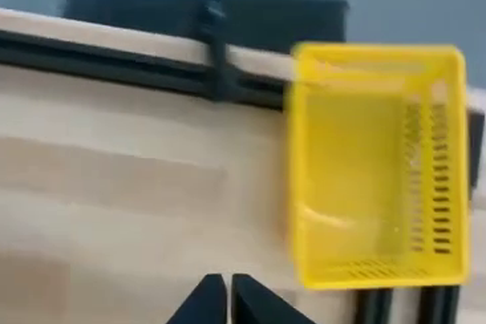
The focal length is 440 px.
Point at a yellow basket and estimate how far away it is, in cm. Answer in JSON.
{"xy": [376, 98], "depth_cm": 34.5}
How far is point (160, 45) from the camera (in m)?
0.337
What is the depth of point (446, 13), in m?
1.090
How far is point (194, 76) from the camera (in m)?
0.334
